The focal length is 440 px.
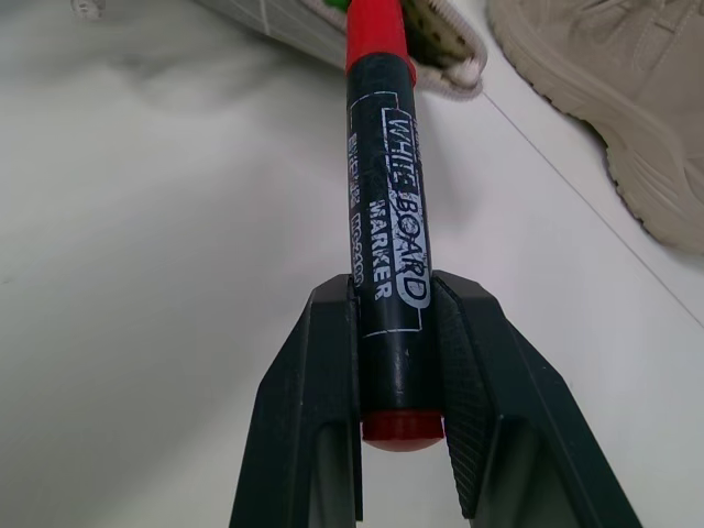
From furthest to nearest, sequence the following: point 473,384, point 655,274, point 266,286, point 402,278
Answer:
point 655,274 > point 266,286 > point 402,278 > point 473,384

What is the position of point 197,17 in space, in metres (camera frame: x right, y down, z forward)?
(-0.073, -0.120, 0.210)

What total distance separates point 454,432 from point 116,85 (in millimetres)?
184

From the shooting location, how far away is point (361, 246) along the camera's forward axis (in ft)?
0.305

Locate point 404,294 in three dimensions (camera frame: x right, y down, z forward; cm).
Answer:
(1.1, 0.6, 8.5)

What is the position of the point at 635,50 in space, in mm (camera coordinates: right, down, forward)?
(172, -128, 259)

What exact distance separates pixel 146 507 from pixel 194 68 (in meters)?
0.175

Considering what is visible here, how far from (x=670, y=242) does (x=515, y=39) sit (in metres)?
0.173

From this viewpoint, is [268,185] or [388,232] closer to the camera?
[388,232]

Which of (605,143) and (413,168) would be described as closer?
(413,168)

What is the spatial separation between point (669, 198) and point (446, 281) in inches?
10.12

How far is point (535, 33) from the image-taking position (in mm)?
296

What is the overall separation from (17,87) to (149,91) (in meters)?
0.045

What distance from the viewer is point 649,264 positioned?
266 mm

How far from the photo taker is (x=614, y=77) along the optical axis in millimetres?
271

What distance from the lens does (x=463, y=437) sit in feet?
0.221

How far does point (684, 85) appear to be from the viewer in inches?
9.66

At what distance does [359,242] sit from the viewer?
9.4cm

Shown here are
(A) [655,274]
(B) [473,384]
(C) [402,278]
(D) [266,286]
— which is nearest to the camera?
(B) [473,384]

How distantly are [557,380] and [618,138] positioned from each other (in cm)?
28.0

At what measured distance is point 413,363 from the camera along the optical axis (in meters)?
0.079

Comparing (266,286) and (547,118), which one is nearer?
(266,286)

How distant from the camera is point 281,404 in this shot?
0.203 feet
